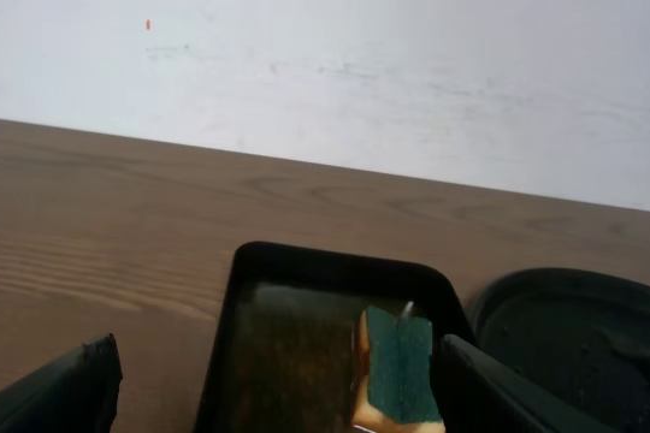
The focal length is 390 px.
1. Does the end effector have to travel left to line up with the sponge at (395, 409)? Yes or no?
No.
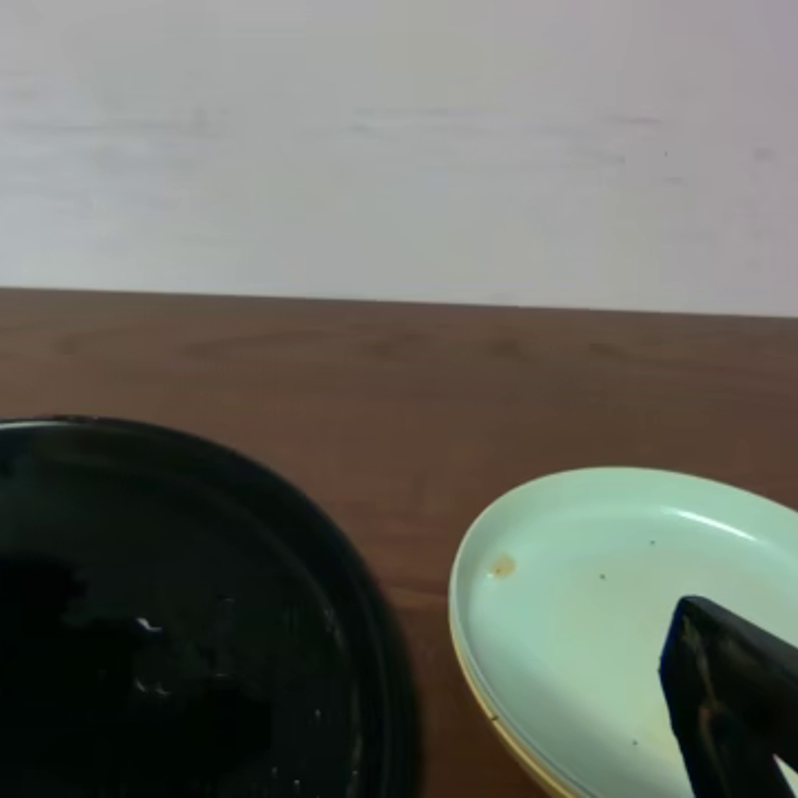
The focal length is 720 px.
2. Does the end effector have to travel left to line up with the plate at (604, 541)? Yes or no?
No.
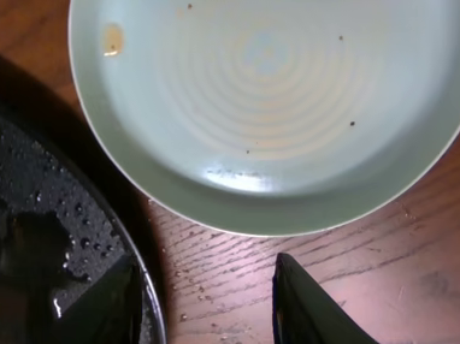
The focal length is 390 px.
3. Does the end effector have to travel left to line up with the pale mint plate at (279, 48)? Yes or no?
No.
